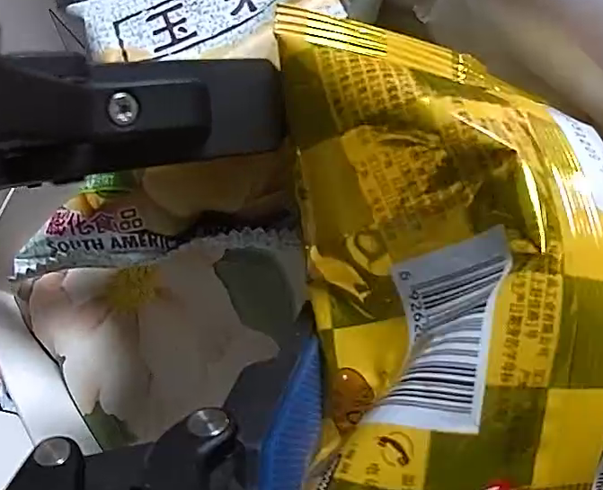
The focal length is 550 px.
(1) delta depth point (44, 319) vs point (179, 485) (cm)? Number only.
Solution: 13.0
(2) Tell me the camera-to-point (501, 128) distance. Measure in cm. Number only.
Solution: 8.1
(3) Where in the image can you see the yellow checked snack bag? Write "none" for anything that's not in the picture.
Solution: (460, 282)
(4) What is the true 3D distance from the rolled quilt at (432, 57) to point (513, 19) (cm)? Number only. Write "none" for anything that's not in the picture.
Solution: none
